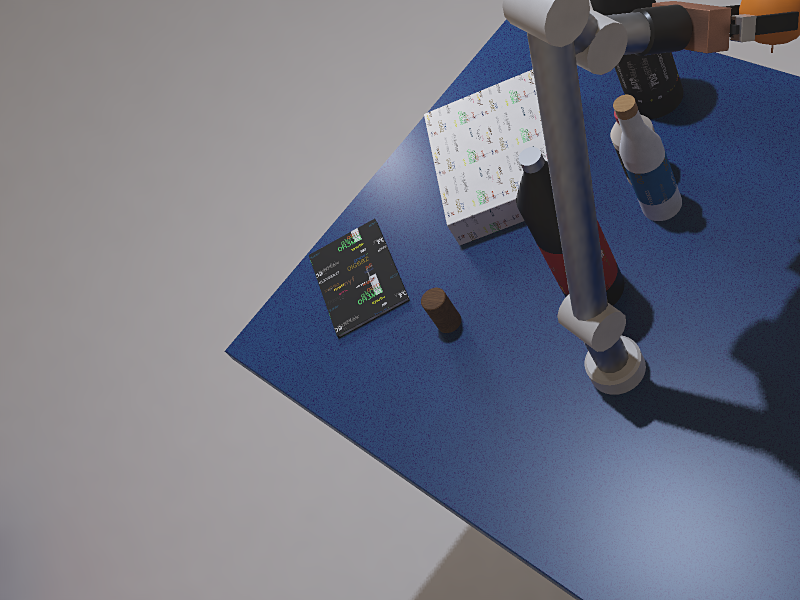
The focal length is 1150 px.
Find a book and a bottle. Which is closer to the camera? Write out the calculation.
Book: at (358, 278), depth ≈ 187.9 cm
Bottle: at (646, 163), depth ≈ 160.7 cm
Depths: 160.7 < 187.9
Answer: bottle
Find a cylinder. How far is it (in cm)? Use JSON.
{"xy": [441, 310], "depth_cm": 171.0}
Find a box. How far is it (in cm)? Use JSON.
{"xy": [484, 155], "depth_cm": 184.8}
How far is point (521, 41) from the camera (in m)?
2.042
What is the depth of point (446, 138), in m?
1.904
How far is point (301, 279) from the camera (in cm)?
194.2
